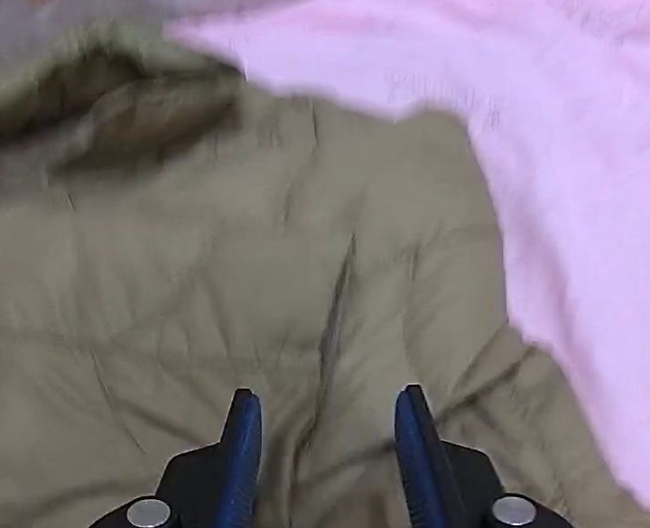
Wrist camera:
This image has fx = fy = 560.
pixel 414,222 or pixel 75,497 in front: Pixel 75,497.
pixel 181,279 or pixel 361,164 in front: Pixel 181,279.
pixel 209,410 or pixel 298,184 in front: Pixel 209,410.
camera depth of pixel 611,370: 201 millimeters.
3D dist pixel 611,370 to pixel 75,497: 204 millimeters.
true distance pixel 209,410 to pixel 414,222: 107 millimeters.
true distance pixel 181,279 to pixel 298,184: 75 millimeters.
